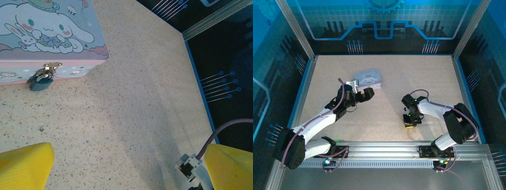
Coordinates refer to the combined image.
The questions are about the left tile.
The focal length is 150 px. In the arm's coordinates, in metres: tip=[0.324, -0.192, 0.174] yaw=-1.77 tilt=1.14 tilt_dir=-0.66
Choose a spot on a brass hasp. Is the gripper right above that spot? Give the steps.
Brass hasp: pixel (51, 66)
Where the gripper would land: (42, 162)
Error right in the picture ≈ -0.033 m (measured parallel to the ground, though from here the point appears right of the landing spot)
Error up in the picture ≈ 0.103 m
Picture right, in the arm's axes = (cos(yaw), sin(yaw)) = (cos(-1.77), sin(-1.77)) = (-0.198, -0.980)
Picture up, in the arm's axes = (-sin(yaw), cos(yaw)) = (0.980, -0.198)
Move = error right × picture right + error up × picture up = -0.033 × (-0.198, -0.980) + 0.103 × (0.980, -0.198) = (0.107, 0.012) m
Goal = tip + move = (0.324, -0.192) + (0.107, 0.012) = (0.431, -0.180) m
Length of the move = √(0.107² + 0.012²) = 0.108 m
Lined up (within 0.02 m)? 0.108 ≥ 0.02, so no
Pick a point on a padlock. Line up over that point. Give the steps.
Padlock: pixel (40, 82)
Where the gripper would land: (42, 162)
Error right in the picture ≈ -0.034 m
Error up in the picture ≈ 0.095 m
Picture right, in the arm's axes = (cos(yaw), sin(yaw)) = (cos(-1.77), sin(-1.77)) = (-0.198, -0.980)
Picture up, in the arm's axes = (-sin(yaw), cos(yaw)) = (0.980, -0.198)
Move = error right × picture right + error up × picture up = -0.034 × (-0.198, -0.980) + 0.095 × (0.980, -0.198) = (0.100, 0.015) m
Goal = tip + move = (0.324, -0.192) + (0.100, 0.015) = (0.424, -0.177) m
Length of the move = √(0.100² + 0.015²) = 0.101 m
Lined up before moving (within 0.02 m)? 0.101 ≥ 0.02, so no
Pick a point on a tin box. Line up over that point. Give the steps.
Tin box: pixel (47, 27)
Where the gripper would land: (42, 162)
Error right in the picture ≈ -0.053 m (measured parallel to the ground, though from here the point appears right of the landing spot)
Error up in the picture ≈ 0.140 m
Picture right, in the arm's axes = (cos(yaw), sin(yaw)) = (cos(-1.77), sin(-1.77)) = (-0.198, -0.980)
Picture up, in the arm's axes = (-sin(yaw), cos(yaw)) = (0.980, -0.198)
Move = error right × picture right + error up × picture up = -0.053 × (-0.198, -0.980) + 0.140 × (0.980, -0.198) = (0.148, 0.024) m
Goal = tip + move = (0.324, -0.192) + (0.148, 0.024) = (0.472, -0.168) m
Length of the move = √(0.148² + 0.024²) = 0.150 m
Lined up before moving (within 0.02 m)? 0.150 ≥ 0.02, so no
